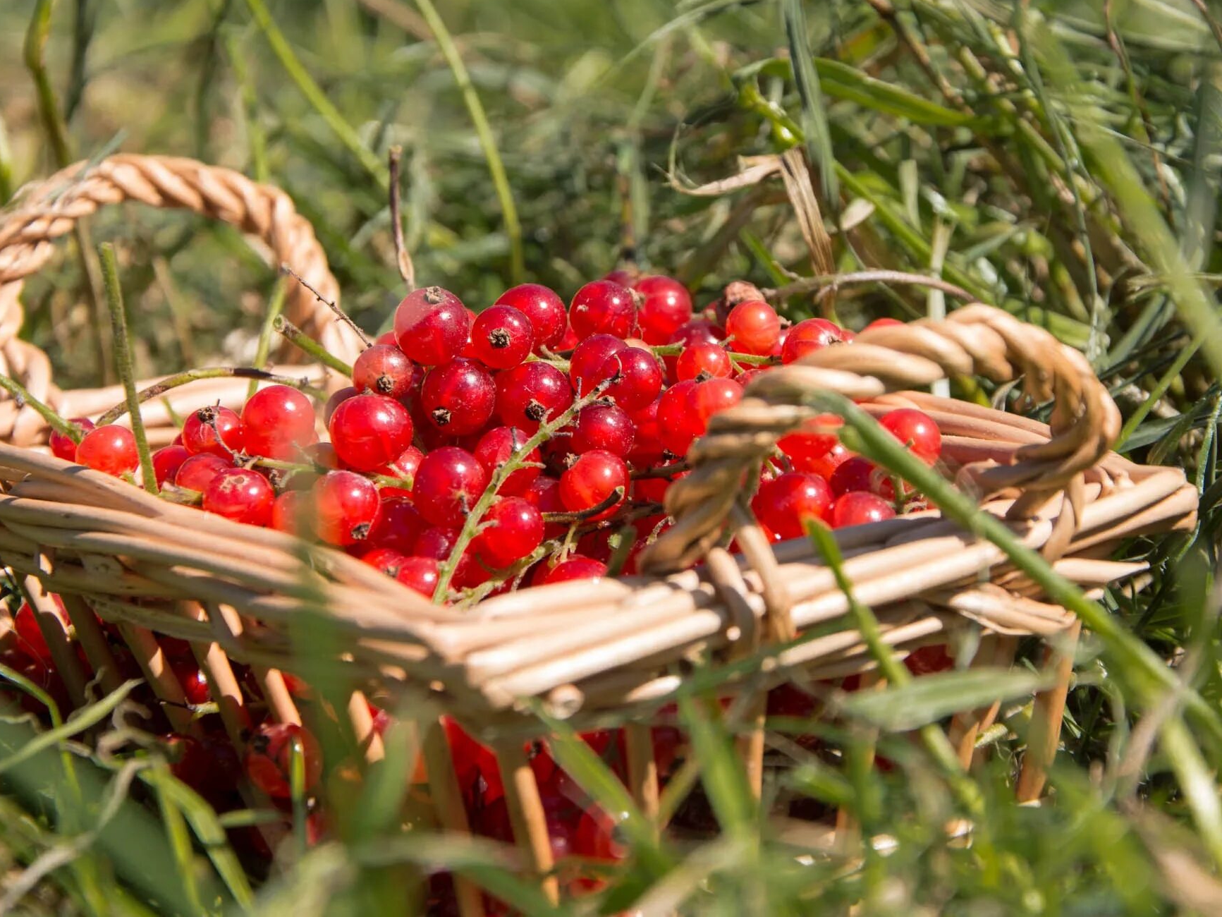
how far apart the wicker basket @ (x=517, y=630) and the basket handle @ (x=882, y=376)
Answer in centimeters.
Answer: I'd say 5.4 centimeters.
